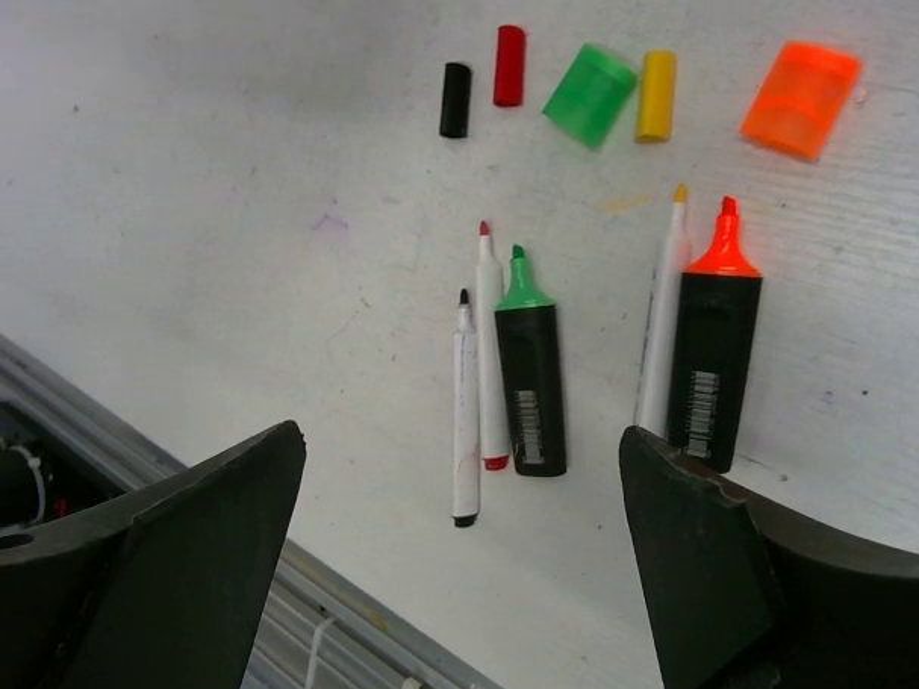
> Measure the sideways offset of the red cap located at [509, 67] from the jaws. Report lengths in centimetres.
1.5 centimeters to the right
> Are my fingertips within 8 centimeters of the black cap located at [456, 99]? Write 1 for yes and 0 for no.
0
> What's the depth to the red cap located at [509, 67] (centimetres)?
24.9 centimeters
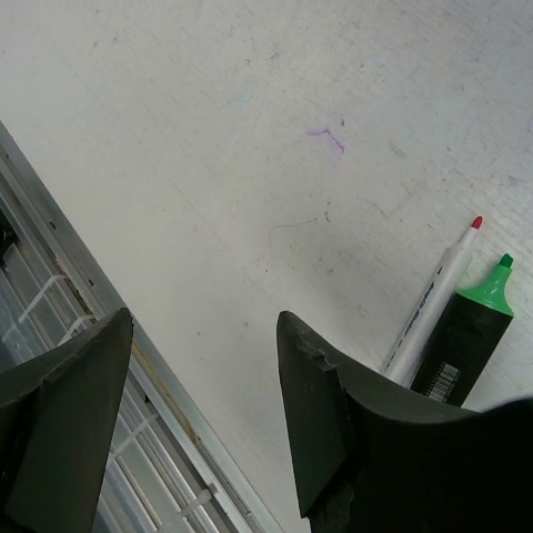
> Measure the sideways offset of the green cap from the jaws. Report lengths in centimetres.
13.8 centimeters to the right
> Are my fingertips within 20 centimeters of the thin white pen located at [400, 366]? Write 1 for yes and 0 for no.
1
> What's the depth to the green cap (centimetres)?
21.3 centimeters
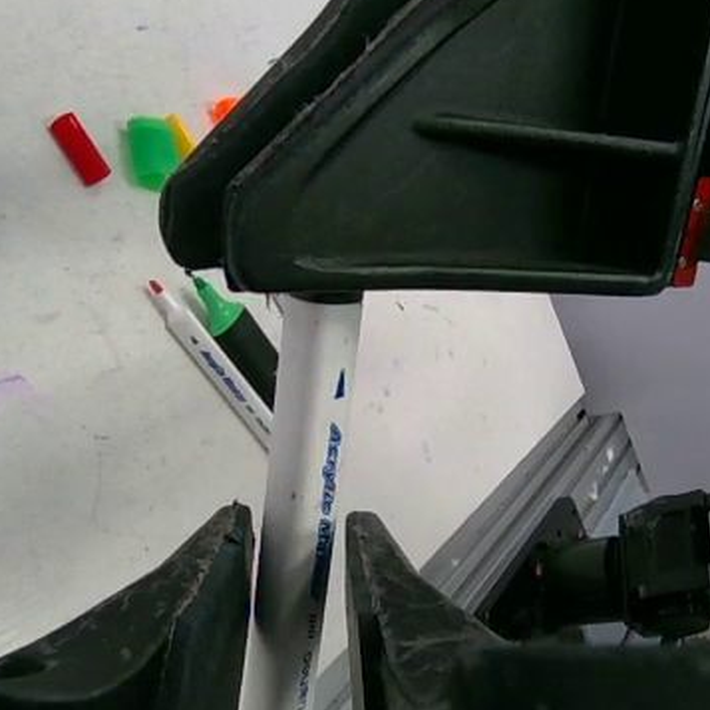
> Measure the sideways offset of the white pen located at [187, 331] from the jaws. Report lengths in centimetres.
6.1 centimeters to the left
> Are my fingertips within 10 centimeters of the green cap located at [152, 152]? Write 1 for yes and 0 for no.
0
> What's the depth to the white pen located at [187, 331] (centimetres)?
37.0 centimeters
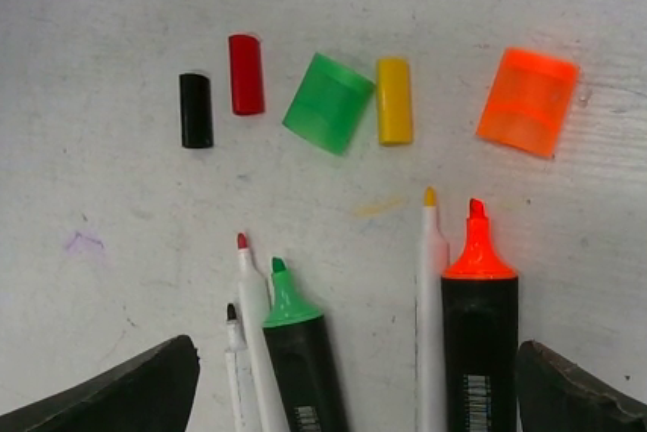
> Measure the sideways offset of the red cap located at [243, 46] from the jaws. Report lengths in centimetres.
5.0 centimeters to the left
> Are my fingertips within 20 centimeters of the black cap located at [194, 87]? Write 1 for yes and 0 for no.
1
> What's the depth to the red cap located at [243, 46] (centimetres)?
23.8 centimeters
